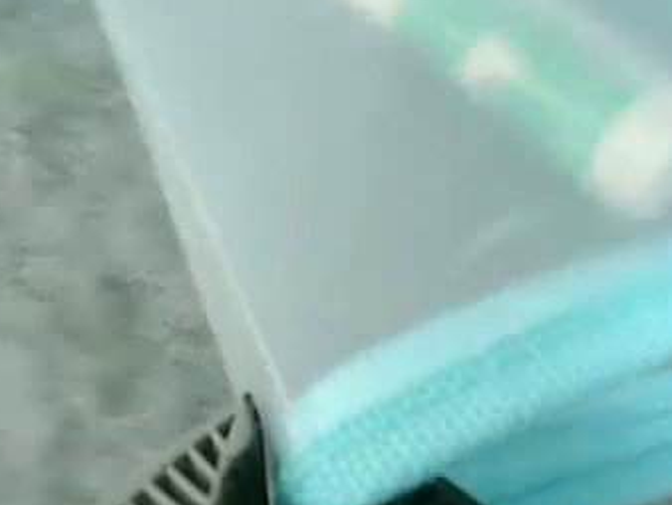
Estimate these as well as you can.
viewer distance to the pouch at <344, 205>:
157 millimetres.
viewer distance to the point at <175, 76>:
173 millimetres.
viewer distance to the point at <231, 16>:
175 millimetres.
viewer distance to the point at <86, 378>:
167 millimetres.
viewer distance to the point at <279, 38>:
172 millimetres.
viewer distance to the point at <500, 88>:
164 millimetres.
